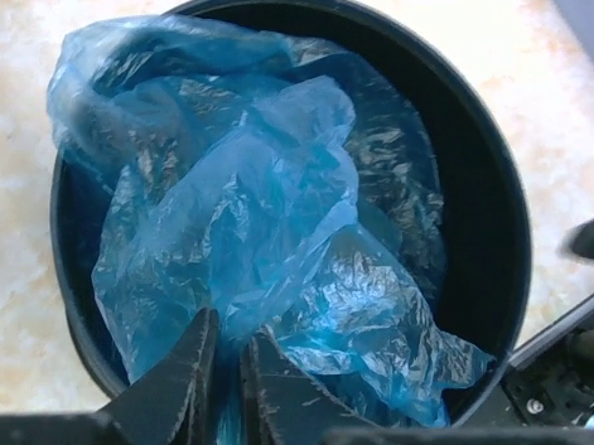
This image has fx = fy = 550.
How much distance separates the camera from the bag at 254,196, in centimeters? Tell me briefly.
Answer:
Roughly 15.0 centimeters.
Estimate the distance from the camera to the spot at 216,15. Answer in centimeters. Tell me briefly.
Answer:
Its depth is about 25.6 centimeters.
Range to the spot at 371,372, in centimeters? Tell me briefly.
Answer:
Close to 18.2 centimeters.
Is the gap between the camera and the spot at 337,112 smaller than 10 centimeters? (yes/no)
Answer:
No
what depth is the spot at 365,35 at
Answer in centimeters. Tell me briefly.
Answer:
28.4 centimeters or so.
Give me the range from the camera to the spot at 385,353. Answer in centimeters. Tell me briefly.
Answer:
The depth is 18.9 centimeters.
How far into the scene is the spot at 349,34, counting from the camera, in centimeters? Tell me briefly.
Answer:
That's 28.5 centimeters.
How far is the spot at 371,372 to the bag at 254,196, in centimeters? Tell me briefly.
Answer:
Straight line: 7.4 centimeters.
